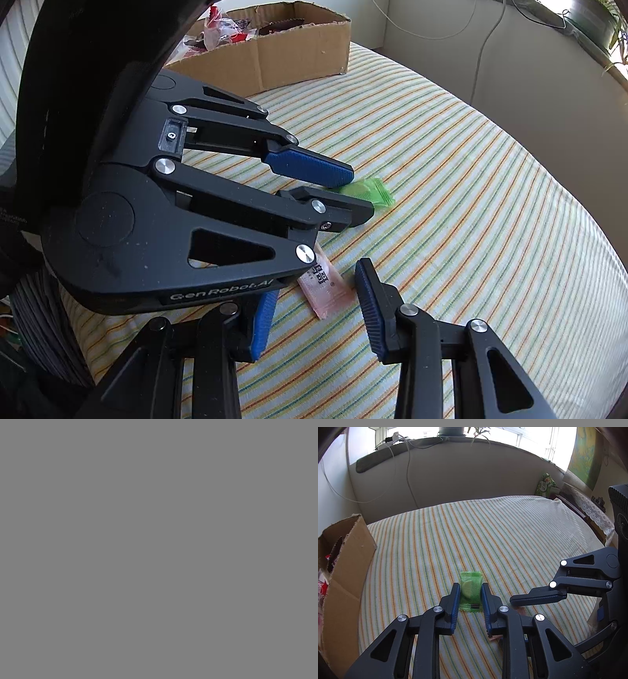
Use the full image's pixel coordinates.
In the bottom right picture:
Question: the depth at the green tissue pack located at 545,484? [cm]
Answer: 64 cm.

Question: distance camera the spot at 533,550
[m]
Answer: 0.17 m.

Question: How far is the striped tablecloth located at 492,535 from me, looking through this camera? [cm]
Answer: 18 cm.

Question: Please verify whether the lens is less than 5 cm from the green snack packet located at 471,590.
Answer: Nope.

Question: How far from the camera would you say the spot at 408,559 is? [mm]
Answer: 142 mm.

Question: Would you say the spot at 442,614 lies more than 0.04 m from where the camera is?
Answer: Yep.

